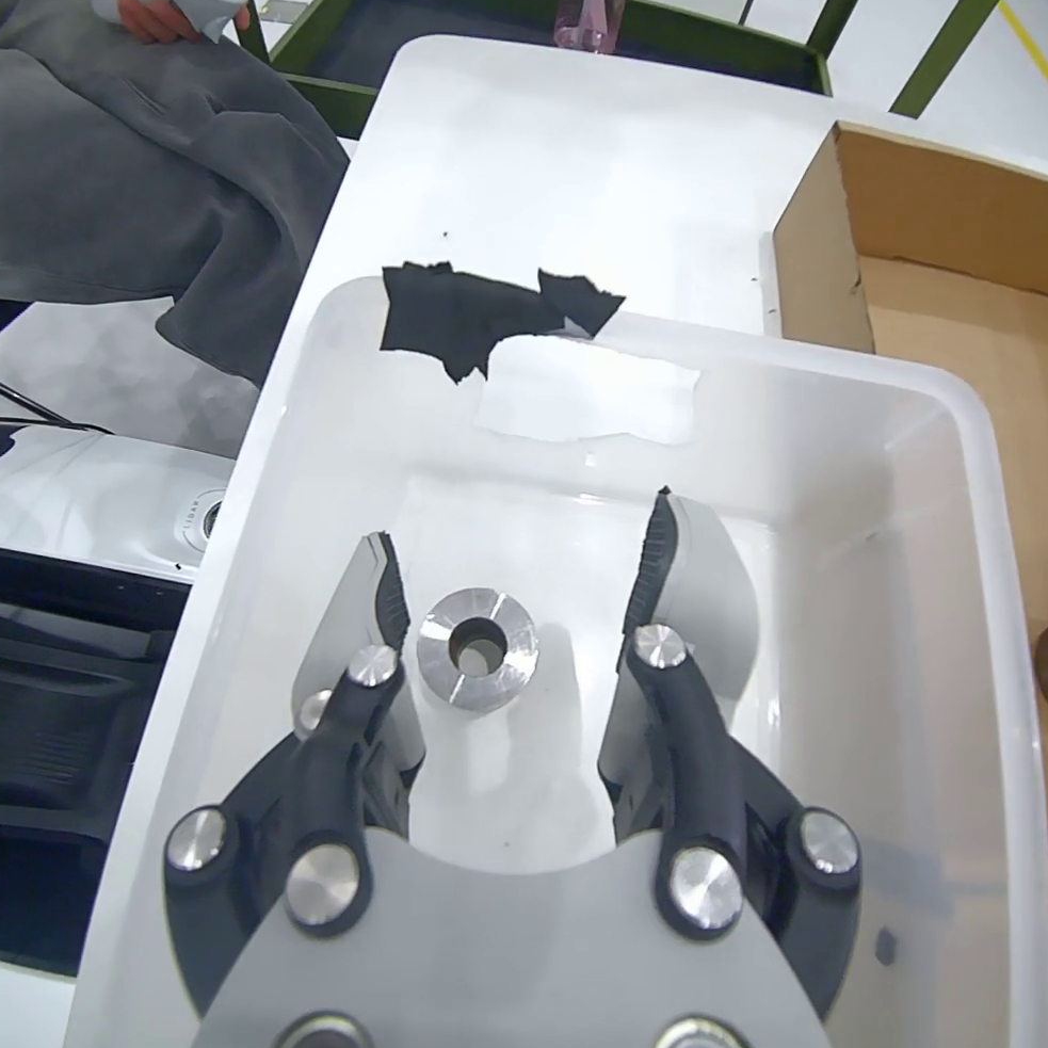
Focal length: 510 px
farther from camera: the white label near (585, 400) or the torn black tape near (467, 310)?
A) the torn black tape
B) the white label
B
how long is the thing, the white label near (585, 400)
A) 153 mm
B) 33 mm
C) 71 mm
C
